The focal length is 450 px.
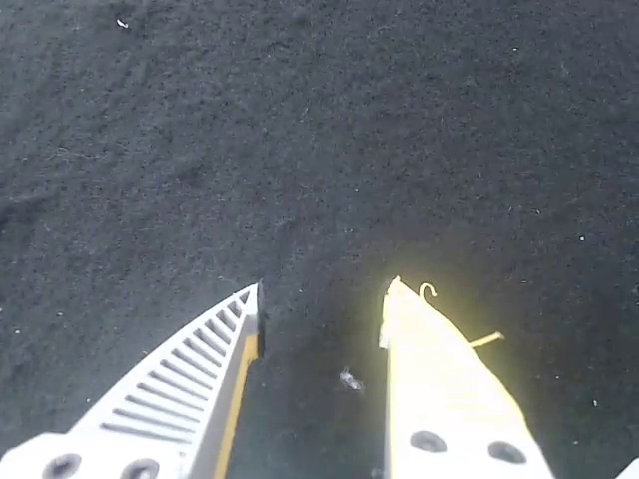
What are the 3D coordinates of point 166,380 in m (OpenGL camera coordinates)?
(-0.030, -0.031, -0.096)

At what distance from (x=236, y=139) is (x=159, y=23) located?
77 millimetres

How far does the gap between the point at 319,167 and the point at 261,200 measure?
0.028 meters

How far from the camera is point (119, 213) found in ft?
0.592

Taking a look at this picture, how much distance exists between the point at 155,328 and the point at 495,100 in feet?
0.563

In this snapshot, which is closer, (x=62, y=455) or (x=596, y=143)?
(x=62, y=455)

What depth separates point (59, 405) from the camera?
153mm

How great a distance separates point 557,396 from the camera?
0.513 feet

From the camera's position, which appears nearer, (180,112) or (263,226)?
(263,226)

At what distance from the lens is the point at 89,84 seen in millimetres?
204

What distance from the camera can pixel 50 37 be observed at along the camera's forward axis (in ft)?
0.705

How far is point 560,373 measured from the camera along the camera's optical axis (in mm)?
159

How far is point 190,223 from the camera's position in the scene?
17.9 centimetres

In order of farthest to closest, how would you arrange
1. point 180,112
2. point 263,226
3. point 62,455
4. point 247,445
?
point 180,112 → point 263,226 → point 247,445 → point 62,455

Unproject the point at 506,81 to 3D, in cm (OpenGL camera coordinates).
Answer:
(9.0, 6.9, -20.8)

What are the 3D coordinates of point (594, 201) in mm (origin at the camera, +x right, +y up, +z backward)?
(116, 13, -185)

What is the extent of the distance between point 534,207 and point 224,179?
0.126 m

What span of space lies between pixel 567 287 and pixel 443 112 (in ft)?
0.288

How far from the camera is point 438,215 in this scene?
0.595 feet

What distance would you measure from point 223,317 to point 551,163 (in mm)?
153

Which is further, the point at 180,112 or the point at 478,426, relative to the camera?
the point at 180,112

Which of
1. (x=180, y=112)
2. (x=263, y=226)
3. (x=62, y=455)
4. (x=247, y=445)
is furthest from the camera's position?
(x=180, y=112)

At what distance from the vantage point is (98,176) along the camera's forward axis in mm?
187
